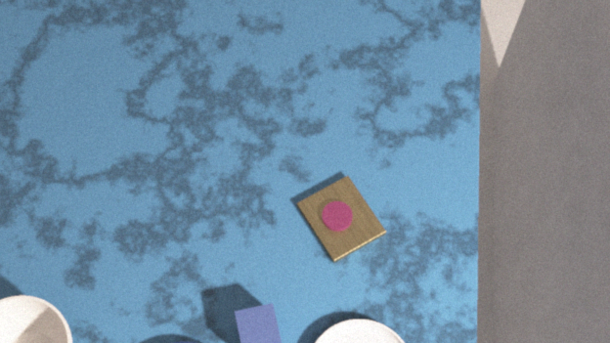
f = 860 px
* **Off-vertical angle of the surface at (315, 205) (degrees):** 90
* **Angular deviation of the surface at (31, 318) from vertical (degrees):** 31
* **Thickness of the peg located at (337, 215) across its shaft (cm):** 4
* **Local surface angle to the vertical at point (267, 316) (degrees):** 90
